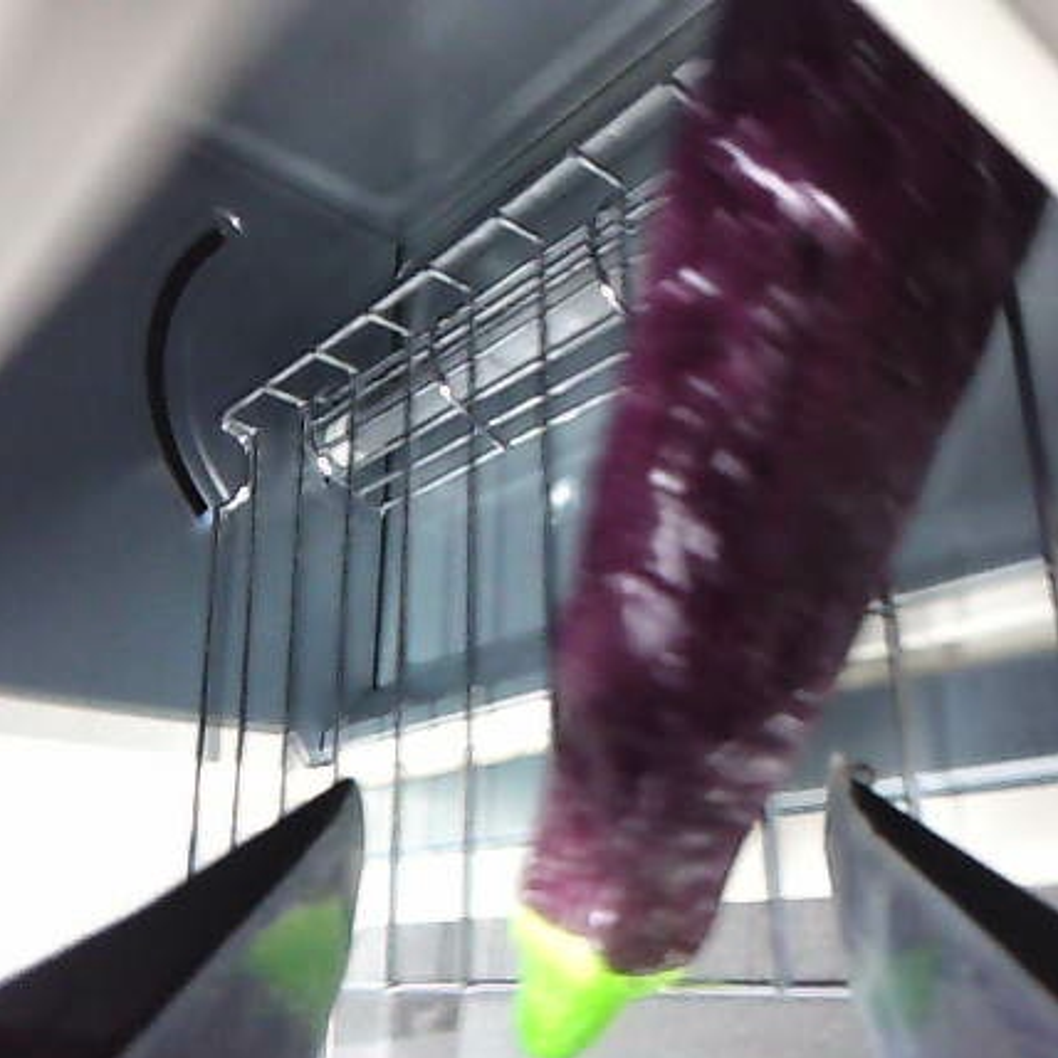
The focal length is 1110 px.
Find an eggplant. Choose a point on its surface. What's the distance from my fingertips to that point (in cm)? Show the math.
Where the fingertips would meet: pixel (604, 804), depth ≈ 13.4 cm
Eggplant: pixel (774, 470), depth ≈ 13.1 cm
Forward = object depth - fingertip depth = 13.1 - 13.4 = -0.3 cm
Right of the fingertips ≈ 2.0 cm
Down from the fingertips ≈ -4.0 cm
Distance = sqrt(forward^2 + right^2 + down^2) = sqrt((-0.3)^2 + 2.0^2 + (-4.0)^2) = 4.5 cm
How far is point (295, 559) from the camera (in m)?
0.345
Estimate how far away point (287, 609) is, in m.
0.337
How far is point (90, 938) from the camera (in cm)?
7.6
